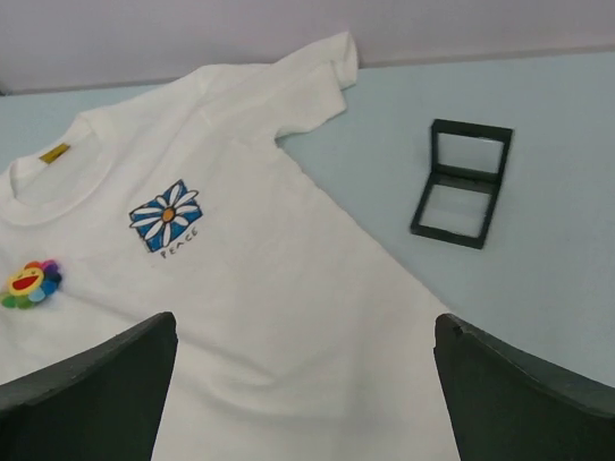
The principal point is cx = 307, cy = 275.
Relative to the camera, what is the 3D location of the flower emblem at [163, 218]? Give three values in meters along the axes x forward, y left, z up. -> [0.506, 0.163, 0.065]
